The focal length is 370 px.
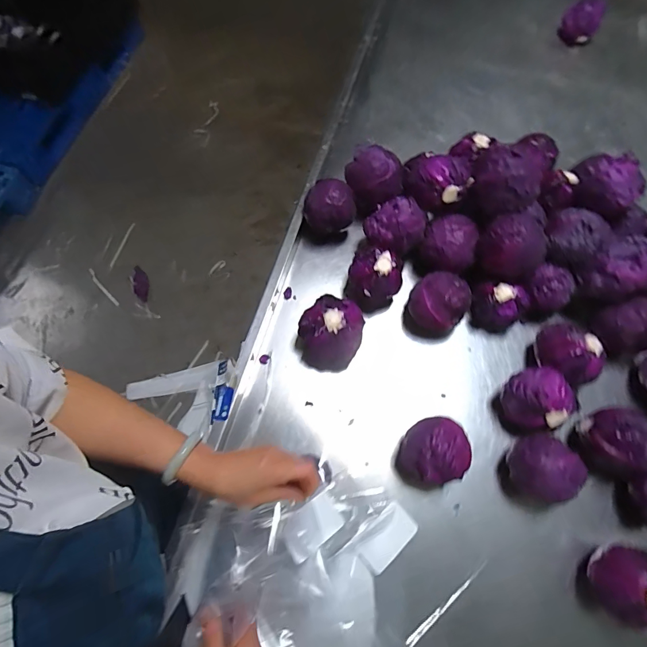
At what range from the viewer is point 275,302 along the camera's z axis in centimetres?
76.4

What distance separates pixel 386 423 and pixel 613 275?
1.595 feet

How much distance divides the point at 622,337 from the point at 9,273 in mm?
2259

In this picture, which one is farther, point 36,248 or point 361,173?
point 36,248

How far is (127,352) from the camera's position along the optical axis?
1586 millimetres

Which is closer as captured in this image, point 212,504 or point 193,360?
point 212,504

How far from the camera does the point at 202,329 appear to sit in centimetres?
162.9

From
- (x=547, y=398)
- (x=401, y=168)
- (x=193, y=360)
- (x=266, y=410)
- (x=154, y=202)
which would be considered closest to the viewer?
(x=547, y=398)

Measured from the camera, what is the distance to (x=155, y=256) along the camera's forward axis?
177.9 cm

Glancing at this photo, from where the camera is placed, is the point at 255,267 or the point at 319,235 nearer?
the point at 319,235

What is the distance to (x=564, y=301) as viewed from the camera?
710mm

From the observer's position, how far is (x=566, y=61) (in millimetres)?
1091

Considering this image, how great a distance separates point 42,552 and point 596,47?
5.363 ft

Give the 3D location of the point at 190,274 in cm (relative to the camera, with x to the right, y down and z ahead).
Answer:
(-61.6, -22.6, 174.8)

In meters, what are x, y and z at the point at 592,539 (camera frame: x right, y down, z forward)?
(0.443, 0.355, 0.598)

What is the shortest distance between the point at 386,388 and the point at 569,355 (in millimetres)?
326

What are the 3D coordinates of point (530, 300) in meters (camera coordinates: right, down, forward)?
(0.391, -0.043, 0.704)

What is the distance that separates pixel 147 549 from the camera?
42.3cm

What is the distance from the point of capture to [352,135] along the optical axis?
37.81 inches

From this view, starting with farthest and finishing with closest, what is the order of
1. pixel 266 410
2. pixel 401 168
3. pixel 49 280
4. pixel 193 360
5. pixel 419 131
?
pixel 49 280 → pixel 193 360 → pixel 419 131 → pixel 401 168 → pixel 266 410

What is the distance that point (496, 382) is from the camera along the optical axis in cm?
72.4

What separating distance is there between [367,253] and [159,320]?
4.104ft

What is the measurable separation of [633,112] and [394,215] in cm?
84.1
